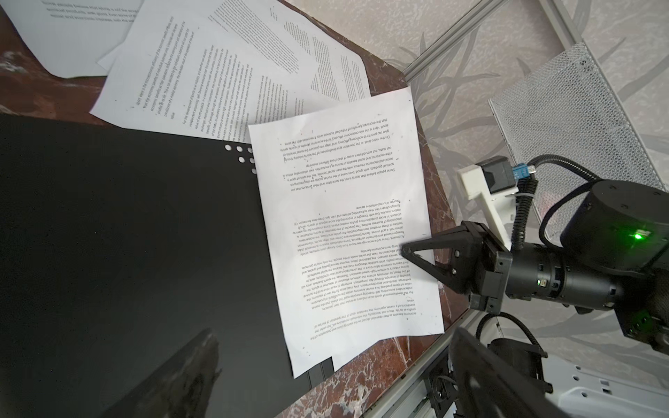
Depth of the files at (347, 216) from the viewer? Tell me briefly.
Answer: From where the picture was taken, the files at (347, 216) is about 30.7 cm away.
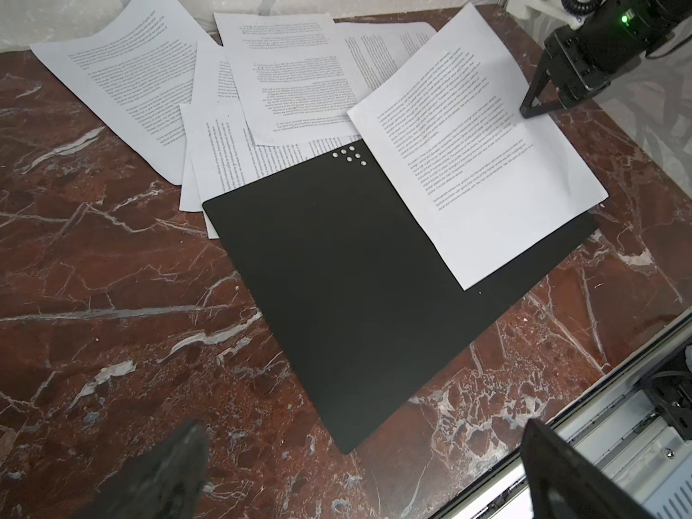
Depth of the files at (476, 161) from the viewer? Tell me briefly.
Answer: From where the picture was taken, the files at (476, 161) is about 41.7 cm away.
